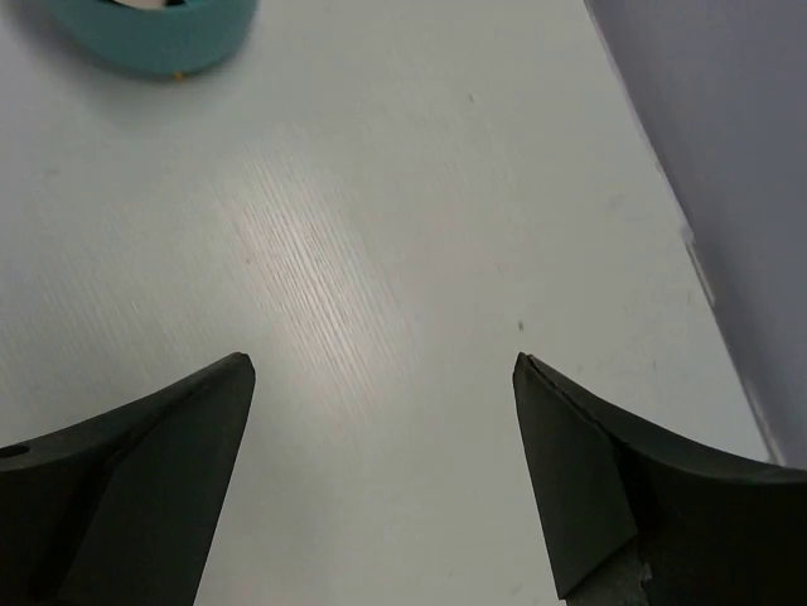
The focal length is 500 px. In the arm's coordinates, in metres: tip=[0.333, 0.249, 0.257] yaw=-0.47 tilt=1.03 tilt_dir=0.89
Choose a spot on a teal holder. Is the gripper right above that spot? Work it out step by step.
Teal holder: at (183, 38)
Going straight down, the gripper lands at: (291, 364)
Gap right in the picture ≈ -0.082 m
Gap up in the picture ≈ 0.203 m
Picture right, in the arm's axes = (cos(yaw), sin(yaw)) = (cos(-0.47), sin(-0.47)) = (0.892, -0.453)
Picture up, in the arm's axes = (-sin(yaw), cos(yaw)) = (0.453, 0.892)
Move = gap right · picture right + gap up · picture up = -0.082 · (0.892, -0.453) + 0.203 · (0.453, 0.892) = (0.019, 0.218) m
Goal = tip + move = (0.333, 0.249) + (0.019, 0.218) = (0.352, 0.467) m
Length of the move = √(0.019² + 0.218²) = 0.219 m
Lined up (within 0.02 m)? 0.219 ≥ 0.02, so no
